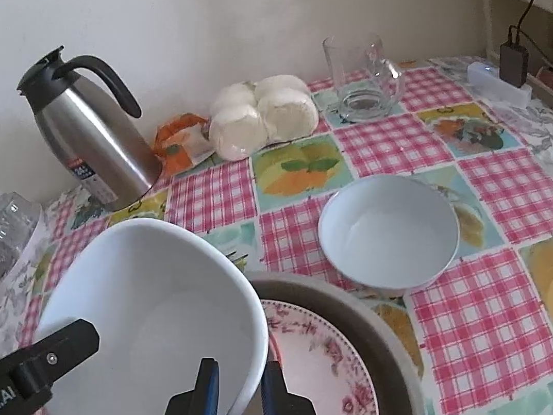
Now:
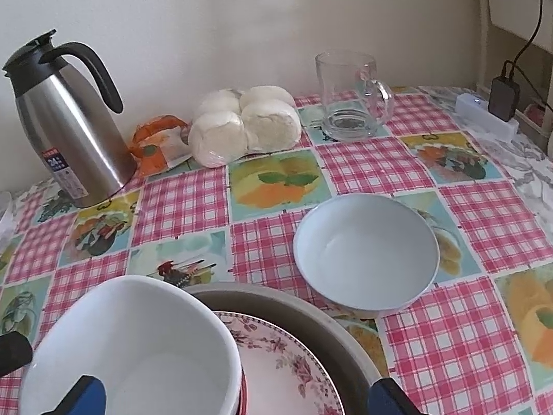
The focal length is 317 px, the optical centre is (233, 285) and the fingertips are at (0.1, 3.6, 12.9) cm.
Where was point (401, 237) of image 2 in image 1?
[422, 214]
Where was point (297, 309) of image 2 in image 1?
[325, 292]
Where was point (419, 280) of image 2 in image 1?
[442, 255]
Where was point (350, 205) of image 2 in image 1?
[370, 187]
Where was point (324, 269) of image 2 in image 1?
[350, 252]
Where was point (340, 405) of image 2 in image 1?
[370, 382]
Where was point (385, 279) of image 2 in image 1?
[410, 257]
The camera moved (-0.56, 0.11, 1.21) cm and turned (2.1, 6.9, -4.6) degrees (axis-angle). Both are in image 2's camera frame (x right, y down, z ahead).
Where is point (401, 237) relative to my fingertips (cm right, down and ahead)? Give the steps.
In image 1: (422, 214)
Lens distortion: too large to triangulate
Depth ≈ 23.6 cm
Right of the camera ≈ 14.0 cm
Down from the camera ≈ -4.0 cm
From the fingertips = (right, down, depth) − fingertips = (14.0, -4.0, 23.6) − (0.1, 3.6, 12.9) = (13.9, -7.6, 10.7) cm
Between the fingers? no
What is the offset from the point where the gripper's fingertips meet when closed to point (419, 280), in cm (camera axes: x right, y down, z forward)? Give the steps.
In image 1: (442, 255)
Lens distortion: too large to triangulate
Depth ≈ 20.4 cm
Right of the camera ≈ 13.6 cm
Down from the camera ≈ -0.4 cm
From the fingertips = (right, down, depth) − fingertips = (13.6, -0.4, 20.4) − (0.1, 3.6, 12.9) = (13.5, -4.0, 7.5) cm
Between the fingers? no
